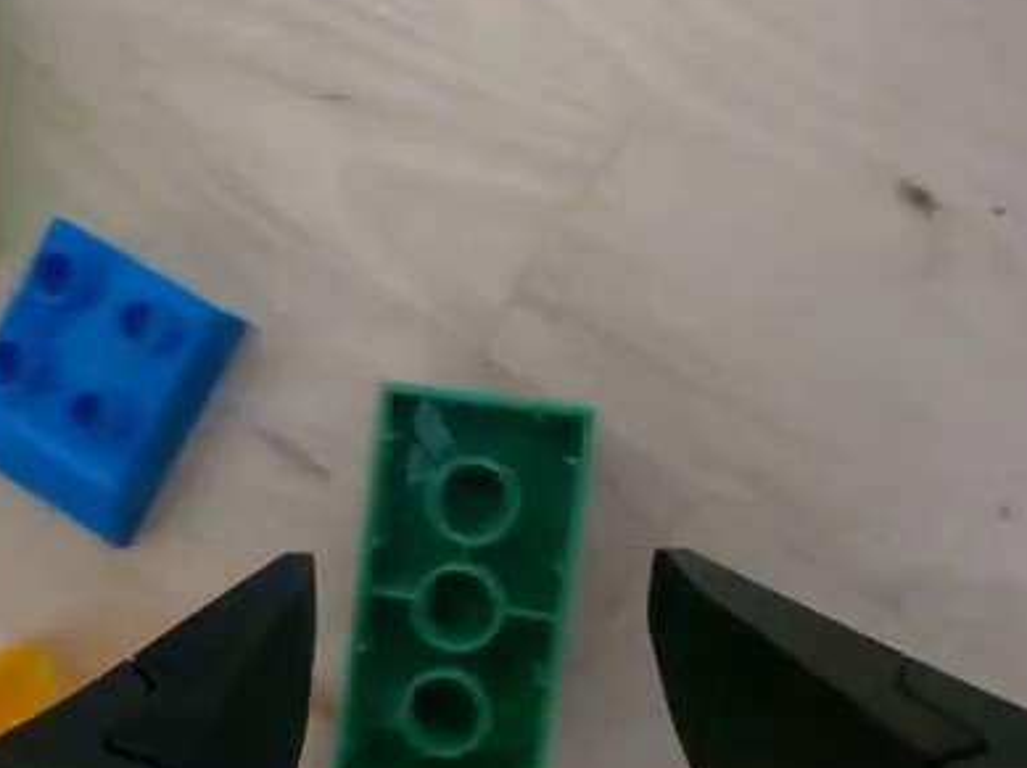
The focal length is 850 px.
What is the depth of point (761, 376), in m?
0.14
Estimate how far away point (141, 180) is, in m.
0.15
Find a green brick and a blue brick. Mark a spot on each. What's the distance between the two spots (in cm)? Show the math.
Green brick: at (484, 455), depth ≈ 12.4 cm
Blue brick: at (109, 352), depth ≈ 13.6 cm
Difference in the image plane ≈ 6.1 cm
Depth difference = 13.6 − 12.4 = 1.2 cm
Total distance = √(difference in the image plane² + depth difference²) = √(6.1² + 1.2²) = 6.2 cm
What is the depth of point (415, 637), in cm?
12.5
